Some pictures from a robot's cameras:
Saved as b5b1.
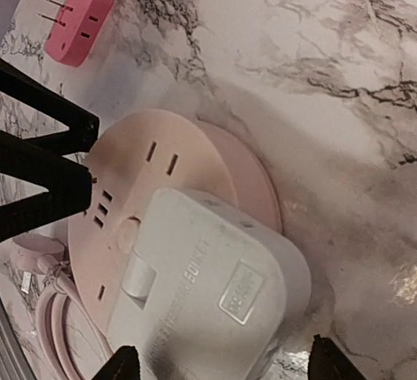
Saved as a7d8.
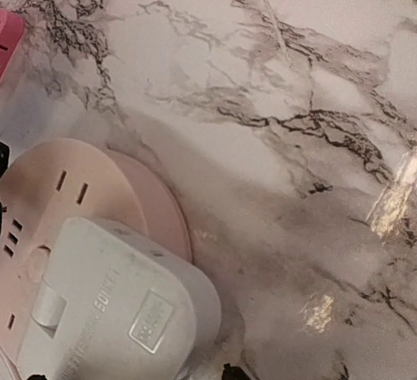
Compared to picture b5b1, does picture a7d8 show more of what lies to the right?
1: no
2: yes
2

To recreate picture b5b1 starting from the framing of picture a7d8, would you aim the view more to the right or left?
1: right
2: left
2

